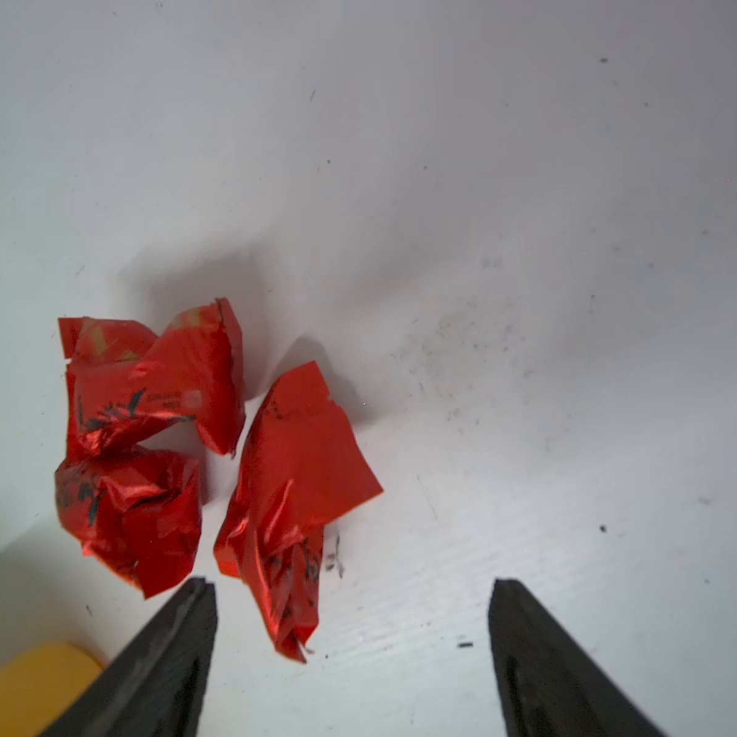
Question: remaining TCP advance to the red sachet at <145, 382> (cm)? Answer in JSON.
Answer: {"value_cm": 6.3}

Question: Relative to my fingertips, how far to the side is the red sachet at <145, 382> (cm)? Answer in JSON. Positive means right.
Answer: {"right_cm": -6.9}

